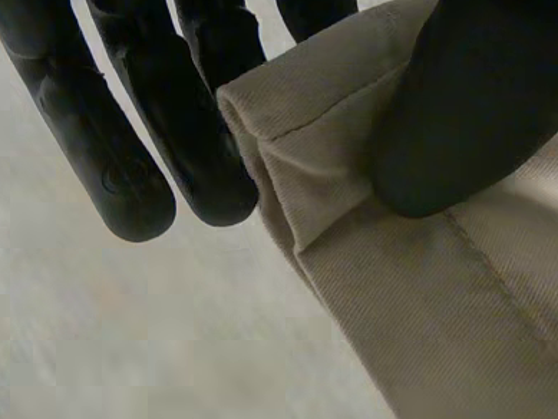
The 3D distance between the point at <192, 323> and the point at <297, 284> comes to 145mm.
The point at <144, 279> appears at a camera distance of 738mm.
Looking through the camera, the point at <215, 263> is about 743mm away.
